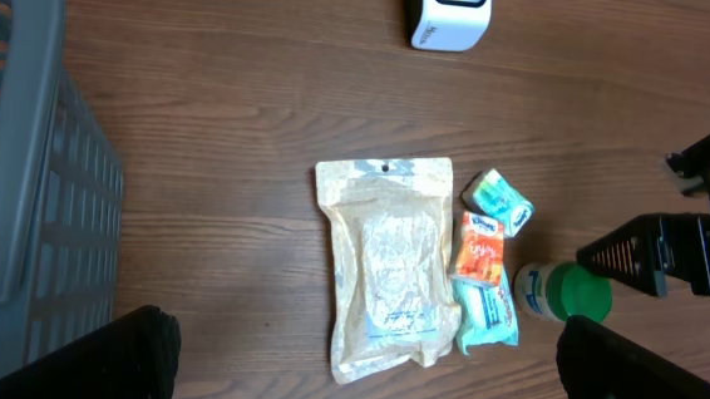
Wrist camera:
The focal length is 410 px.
Q: Based on the photo, is the small orange carton at pixel <478, 262> too wide to grip with fingers that open to 10 cm?
(A) Yes (B) No
A: B
Q: What is the camera-frame offset (left/right, up/down, forward/back) of the small orange carton at pixel <478, 262> relative to the green lid at pixel <578, 290>?
(A) left by 9.8 cm, down by 2.5 cm and forward by 2.2 cm (B) left by 9.8 cm, up by 2.5 cm and forward by 2.2 cm (C) right by 9.8 cm, down by 2.5 cm and forward by 2.2 cm (D) right by 9.8 cm, up by 2.5 cm and forward by 2.2 cm
A: B
